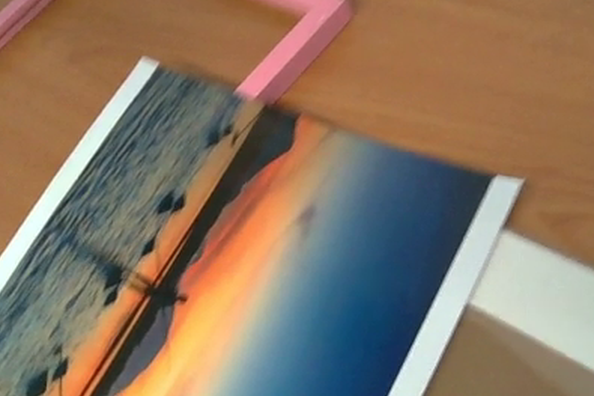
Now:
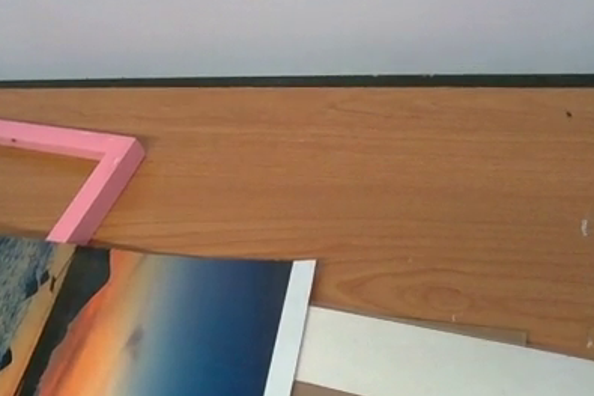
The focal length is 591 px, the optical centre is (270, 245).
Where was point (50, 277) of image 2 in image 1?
[233, 132]
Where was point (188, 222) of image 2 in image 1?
[386, 104]
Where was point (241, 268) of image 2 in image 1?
[434, 169]
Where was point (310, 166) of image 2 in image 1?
[540, 69]
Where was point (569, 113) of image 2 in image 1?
out of view
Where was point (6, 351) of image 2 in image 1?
[180, 196]
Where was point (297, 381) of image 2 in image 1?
[470, 305]
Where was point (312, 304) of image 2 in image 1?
[505, 229]
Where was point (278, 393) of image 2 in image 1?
[447, 311]
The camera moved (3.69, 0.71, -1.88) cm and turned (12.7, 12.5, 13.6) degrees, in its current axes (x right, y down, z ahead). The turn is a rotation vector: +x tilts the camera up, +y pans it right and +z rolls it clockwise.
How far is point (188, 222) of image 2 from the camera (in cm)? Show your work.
Same point in image 1: (386, 104)
Lens distortion: small
Corrected for the turn = (386, 104) rotated by (-12.7, -12.5, -13.6) degrees = (235, 231)
Parallax in x = 235 - 188 = 47 px
Pixels from centre = 235 - 270 = -35 px
Depth = (focal length * move right - pixels from centre * move ahead) / parallax = (591 * 3.69 - (-35) * (-1.88)) / 47 = (2180.79 - 65.8) / 47 = 2114.99 / 47 = 45.0 cm
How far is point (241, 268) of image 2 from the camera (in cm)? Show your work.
Same point in image 1: (434, 169)
Lens distortion: small
Corrected for the turn = (434, 169) rotated by (-12.7, -12.5, -13.6) degrees = (295, 280)
Parallax in x = 295 - 241 = 54 px
Pixels from centre = 295 - 270 = 25 px
Depth = (focal length * move right - pixels from centre * move ahead) / parallax = (591 * 3.69 - 25 * (-1.88)) / 54 = (2180.79 - (-47)) / 54 = 2227.79 / 54 = 41.3 cm
